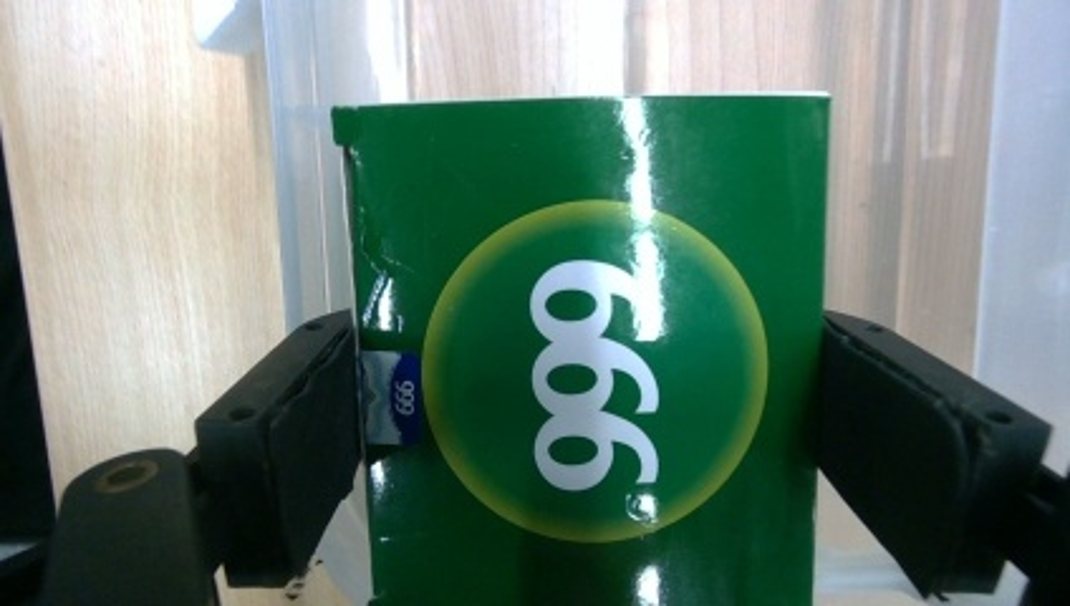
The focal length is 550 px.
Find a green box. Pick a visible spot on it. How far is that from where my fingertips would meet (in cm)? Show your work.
Where the fingertips would meet: at (577, 334), depth ~ 11.2 cm
Green box: at (589, 233), depth ~ 7.8 cm
Ahead = object depth - fingertip depth = 7.8 - 11.2 = -3.4 cm
Right of the fingertips ~ -0.1 cm
Down from the fingertips ~ -1.6 cm
Distance = sqrt(ahead**2 + right**2 + down**2) = sqrt((-3.4)**2 + (-0.1)**2 + (-1.6)**2) = 3.8 cm
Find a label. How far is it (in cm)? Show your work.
Position in the image: (596, 362)
Edge pixels: (595, 200), (595, 541)
Apparent size = 541 - 200 = 341 px
Physical size ~ 5.1 cm
Distance = focal length * physical size / apparent size = 550 * 5.1 / 341 = 8.2 cm
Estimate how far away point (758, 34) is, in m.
0.19
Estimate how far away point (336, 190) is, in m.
0.19
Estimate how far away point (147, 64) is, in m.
0.18
